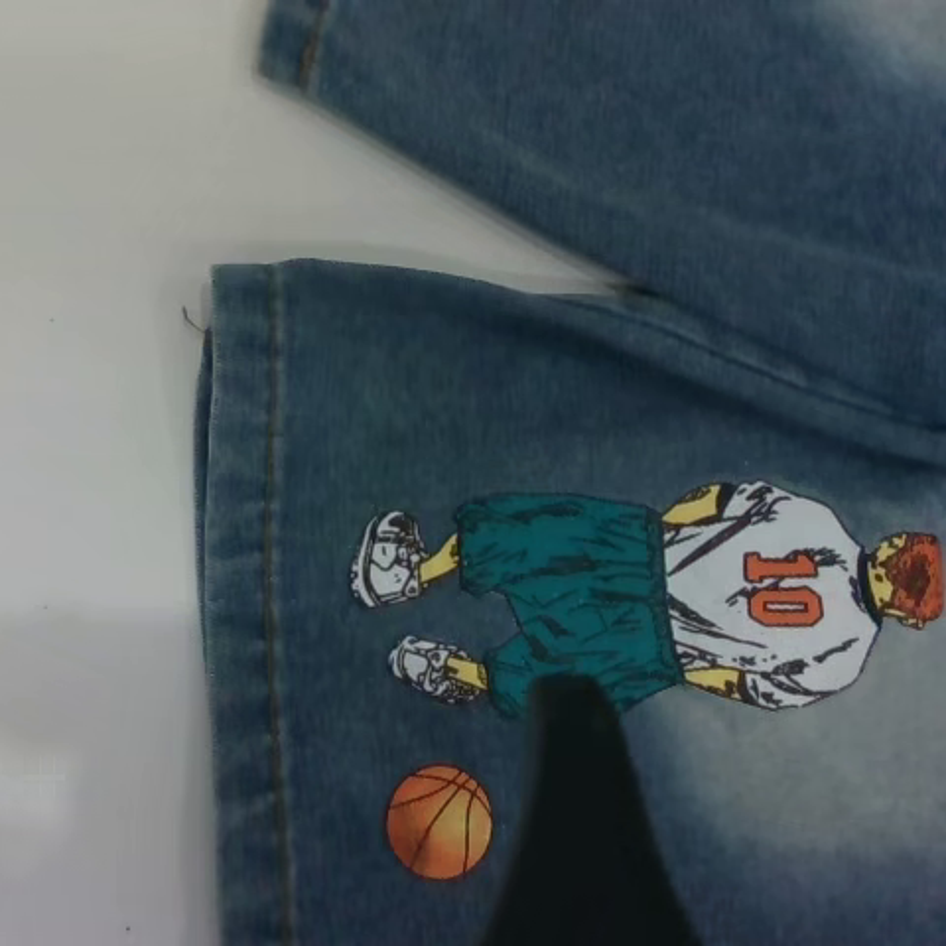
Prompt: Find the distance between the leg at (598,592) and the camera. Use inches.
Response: 12.7

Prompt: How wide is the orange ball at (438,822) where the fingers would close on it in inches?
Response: 1.0

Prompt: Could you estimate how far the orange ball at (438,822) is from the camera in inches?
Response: 11.8

